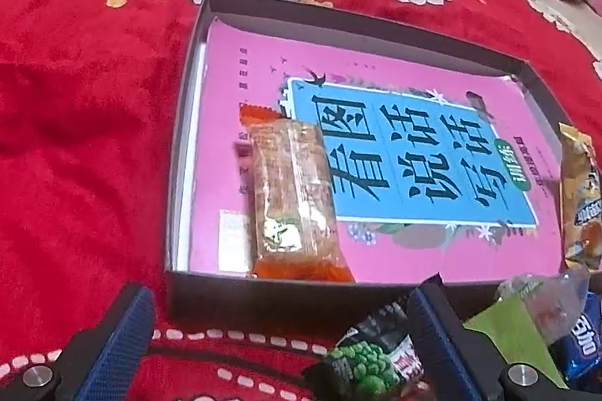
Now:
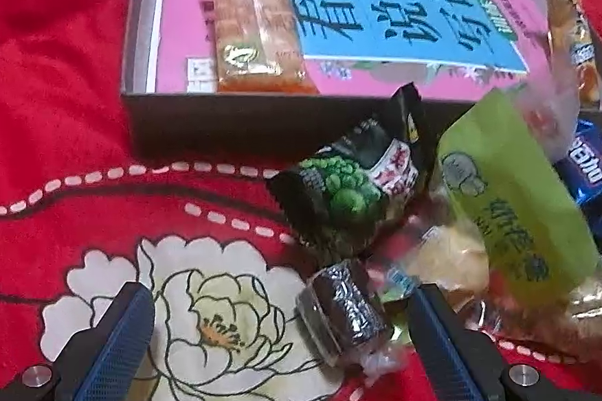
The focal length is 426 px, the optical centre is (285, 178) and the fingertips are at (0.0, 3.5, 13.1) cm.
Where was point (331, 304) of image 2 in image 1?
out of view
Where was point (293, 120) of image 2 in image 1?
[324, 299]
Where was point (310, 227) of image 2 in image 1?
out of view
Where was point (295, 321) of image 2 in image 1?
out of view
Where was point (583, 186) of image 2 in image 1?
[577, 358]
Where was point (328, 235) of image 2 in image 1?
out of view
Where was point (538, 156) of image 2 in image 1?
[541, 348]
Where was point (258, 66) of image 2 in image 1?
[296, 245]
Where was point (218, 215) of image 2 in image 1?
[247, 380]
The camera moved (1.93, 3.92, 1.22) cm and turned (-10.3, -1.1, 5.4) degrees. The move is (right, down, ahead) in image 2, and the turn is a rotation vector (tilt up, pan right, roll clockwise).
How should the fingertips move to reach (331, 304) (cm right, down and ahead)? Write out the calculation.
Same point in image 1: out of view, so can't triangulate
Estimated depth ≈ 12.8 cm
Right of the camera = (x - centre x) * depth / focal length = (331 - 285) * 12.8 / 426 = 1.4 cm
Down from the camera = (y - centre y) * depth / focal length = (304 - 178) * 12.8 / 426 = 3.8 cm
Offset = (right, down, depth) - fingertips = (1.4, 3.8, 12.8) - (0.0, 3.5, 13.1) = (1.4, 0.3, -0.3) cm
Between the fingers? yes
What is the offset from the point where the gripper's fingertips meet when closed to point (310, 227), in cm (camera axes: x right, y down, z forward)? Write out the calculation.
Same point in image 1: out of view, so can't triangulate
Estimated depth ≈ 14.2 cm
Right of the camera = (x - centre x) * depth / focal length = (310 - 285) * 14.2 / 426 = 0.8 cm
Down from the camera = (y - centre y) * depth / focal length = (227 - 178) * 14.2 / 426 = 1.6 cm
Offset = (right, down, depth) - fingertips = (0.8, 1.6, 14.2) - (0.0, 3.5, 13.1) = (0.8, -1.9, 1.1) cm
Between the fingers? no
